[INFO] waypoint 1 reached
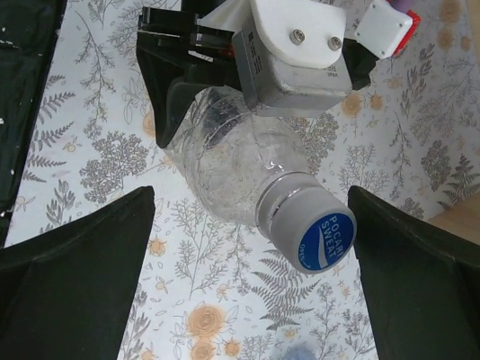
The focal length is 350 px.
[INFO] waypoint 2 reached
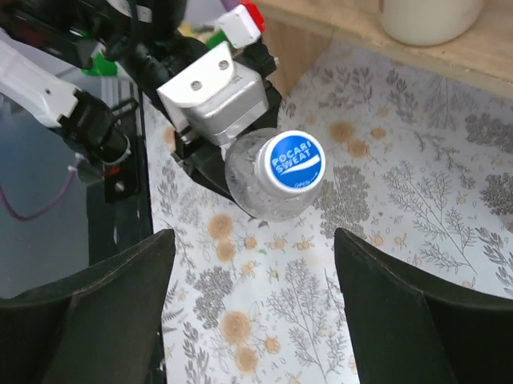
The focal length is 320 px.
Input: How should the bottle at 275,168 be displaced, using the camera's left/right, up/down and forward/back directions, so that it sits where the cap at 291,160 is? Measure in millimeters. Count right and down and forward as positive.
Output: (7, -4, 0)
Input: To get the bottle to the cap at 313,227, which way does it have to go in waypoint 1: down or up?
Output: down
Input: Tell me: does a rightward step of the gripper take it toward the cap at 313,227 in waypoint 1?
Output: yes
